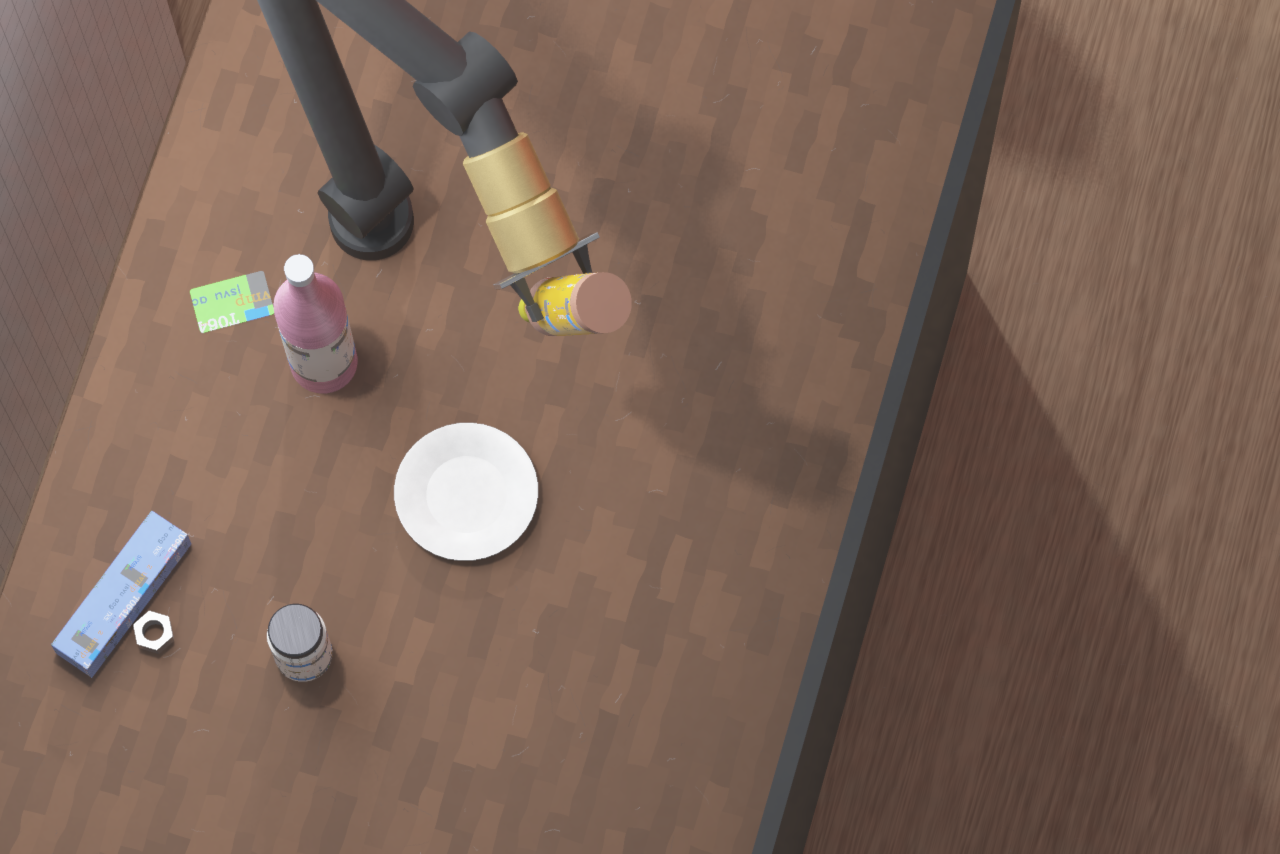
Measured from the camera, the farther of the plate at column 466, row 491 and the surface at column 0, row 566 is the surface at column 0, row 566.
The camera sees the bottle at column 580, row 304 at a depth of 3.9 metres.
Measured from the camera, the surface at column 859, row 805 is 5.2 metres away.
